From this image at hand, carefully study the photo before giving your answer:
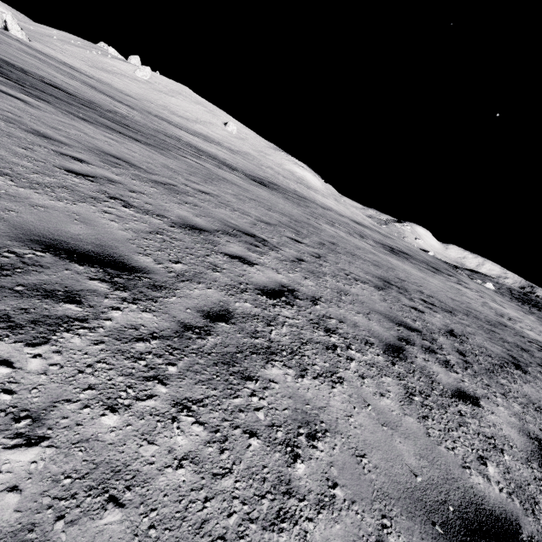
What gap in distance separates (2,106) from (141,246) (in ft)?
22.1

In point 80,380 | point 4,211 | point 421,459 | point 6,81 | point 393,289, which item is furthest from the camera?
point 6,81

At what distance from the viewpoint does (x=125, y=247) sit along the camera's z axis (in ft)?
10.9

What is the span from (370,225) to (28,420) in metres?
77.9

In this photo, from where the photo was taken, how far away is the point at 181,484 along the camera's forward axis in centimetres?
143

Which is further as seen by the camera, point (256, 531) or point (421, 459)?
point (421, 459)

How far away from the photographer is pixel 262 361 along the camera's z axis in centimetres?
262

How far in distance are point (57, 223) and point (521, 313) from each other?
46435 mm

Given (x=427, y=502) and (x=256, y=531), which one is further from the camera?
(x=427, y=502)

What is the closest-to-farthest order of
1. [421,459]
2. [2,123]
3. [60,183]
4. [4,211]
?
[421,459] → [4,211] → [60,183] → [2,123]

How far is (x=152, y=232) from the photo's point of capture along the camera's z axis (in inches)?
162

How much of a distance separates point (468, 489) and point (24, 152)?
7.37 meters

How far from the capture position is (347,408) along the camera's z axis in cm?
259

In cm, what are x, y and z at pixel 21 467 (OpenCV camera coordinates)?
(-110, 87, 120)

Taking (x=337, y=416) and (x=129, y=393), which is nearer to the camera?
(x=129, y=393)

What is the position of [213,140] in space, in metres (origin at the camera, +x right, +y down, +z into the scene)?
(-11.02, -25.20, 52.71)

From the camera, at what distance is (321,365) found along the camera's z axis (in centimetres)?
303

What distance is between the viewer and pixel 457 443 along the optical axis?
9.60ft

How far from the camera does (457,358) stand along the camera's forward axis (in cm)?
562

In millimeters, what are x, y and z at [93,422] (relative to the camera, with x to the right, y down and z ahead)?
(-972, 827, 1493)

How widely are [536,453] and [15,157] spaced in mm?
8487

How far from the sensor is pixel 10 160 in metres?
4.05

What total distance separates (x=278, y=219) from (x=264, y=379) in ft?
29.2
